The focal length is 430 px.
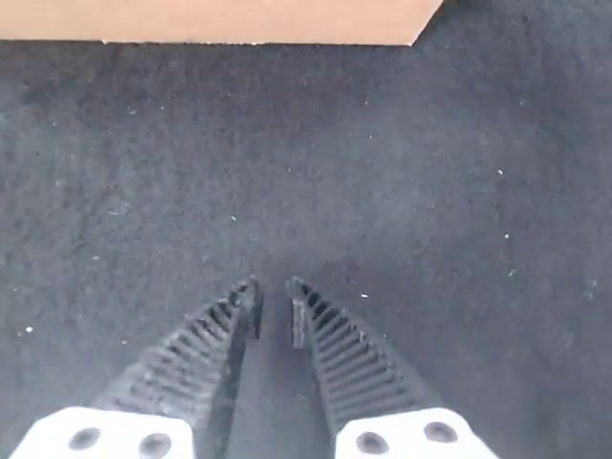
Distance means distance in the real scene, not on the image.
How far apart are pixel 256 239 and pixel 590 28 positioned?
0.146 metres

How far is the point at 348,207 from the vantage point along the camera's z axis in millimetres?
145

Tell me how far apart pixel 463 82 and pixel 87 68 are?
0.424ft

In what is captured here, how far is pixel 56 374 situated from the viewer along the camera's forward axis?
0.129 meters

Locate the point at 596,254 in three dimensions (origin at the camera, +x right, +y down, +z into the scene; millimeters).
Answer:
(101, 11, 149)

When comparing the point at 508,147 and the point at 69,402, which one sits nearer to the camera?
the point at 69,402

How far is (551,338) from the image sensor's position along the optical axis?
143 mm

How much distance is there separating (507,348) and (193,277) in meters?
0.104

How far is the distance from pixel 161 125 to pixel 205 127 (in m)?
0.014

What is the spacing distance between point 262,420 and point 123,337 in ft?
0.162

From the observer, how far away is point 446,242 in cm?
14.6

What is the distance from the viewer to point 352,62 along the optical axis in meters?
0.154

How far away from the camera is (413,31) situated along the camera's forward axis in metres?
0.148

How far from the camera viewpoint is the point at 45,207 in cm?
13.6

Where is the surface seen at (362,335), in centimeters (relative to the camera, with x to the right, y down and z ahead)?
(1.5, 2.7, 10.5)

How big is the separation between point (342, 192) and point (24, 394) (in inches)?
4.51

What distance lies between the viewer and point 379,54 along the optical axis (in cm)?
15.6

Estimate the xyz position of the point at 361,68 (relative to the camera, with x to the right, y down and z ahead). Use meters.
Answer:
(0.022, -0.055, 0.155)

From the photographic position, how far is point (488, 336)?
142 mm
